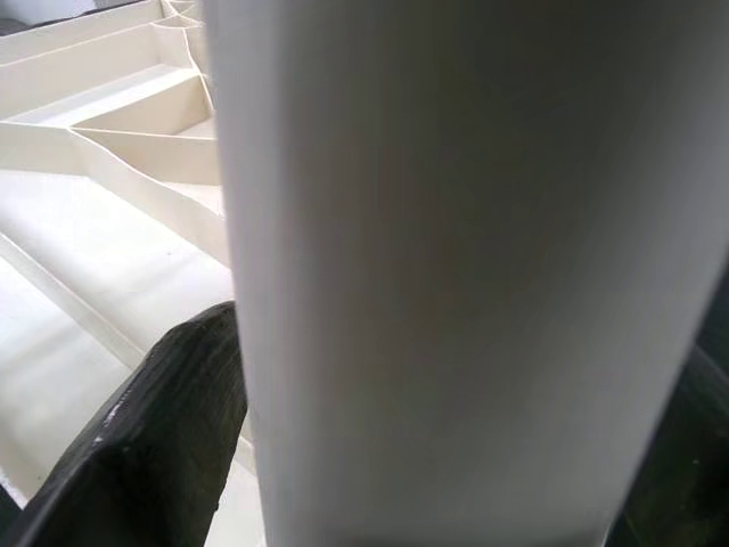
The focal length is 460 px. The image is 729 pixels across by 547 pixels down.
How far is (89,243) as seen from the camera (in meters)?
0.228

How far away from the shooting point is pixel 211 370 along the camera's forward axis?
68 millimetres

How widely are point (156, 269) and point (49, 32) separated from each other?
274mm

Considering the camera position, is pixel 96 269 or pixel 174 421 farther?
pixel 96 269

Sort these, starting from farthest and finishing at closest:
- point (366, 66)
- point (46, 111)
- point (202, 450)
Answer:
point (46, 111) > point (202, 450) > point (366, 66)

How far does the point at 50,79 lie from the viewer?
34.2cm

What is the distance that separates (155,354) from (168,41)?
0.420 meters

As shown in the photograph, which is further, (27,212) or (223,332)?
(27,212)

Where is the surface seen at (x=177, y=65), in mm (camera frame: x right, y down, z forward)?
(-155, -164, 380)

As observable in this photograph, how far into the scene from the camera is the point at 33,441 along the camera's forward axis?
149mm

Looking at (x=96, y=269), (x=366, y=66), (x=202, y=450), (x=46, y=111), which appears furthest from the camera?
(x=46, y=111)

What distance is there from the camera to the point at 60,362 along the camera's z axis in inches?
6.81

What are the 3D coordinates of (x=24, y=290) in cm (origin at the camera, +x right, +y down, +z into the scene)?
(-14.7, 1.1, 19.8)

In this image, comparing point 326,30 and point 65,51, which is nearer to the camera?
point 326,30

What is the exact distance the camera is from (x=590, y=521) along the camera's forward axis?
6.4 cm

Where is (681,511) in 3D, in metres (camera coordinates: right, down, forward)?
(0.042, 0.033, 0.061)

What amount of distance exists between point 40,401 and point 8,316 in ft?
0.159

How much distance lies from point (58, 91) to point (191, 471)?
0.376 meters

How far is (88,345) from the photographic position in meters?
0.180

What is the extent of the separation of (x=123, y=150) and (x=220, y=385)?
24.7cm

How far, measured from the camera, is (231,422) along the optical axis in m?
0.073

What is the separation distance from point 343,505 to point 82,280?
193mm

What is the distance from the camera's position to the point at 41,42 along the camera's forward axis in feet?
1.167
